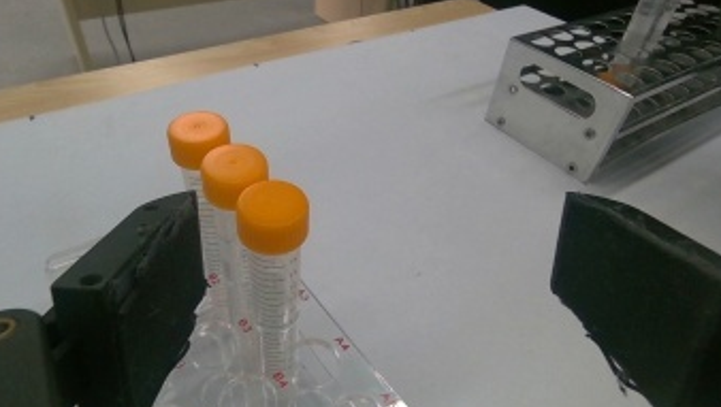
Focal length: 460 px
Q: farther from camera: the point at (239, 288) or the metal rack at (615, 94)?
A: the metal rack at (615, 94)
Q: Who is nearer to the camera, the point at (510, 82) or the point at (146, 194)?
A: the point at (146, 194)
Q: Which lies at a shorter distance from the camera: the point at (284, 163) or the point at (280, 15)?
A: the point at (284, 163)
Q: How far does the point at (105, 312) lie from the point of view of this shot?
A: around 0.06 m
Q: Guess how far the point at (353, 310) is from the lens.
A: around 0.25 m
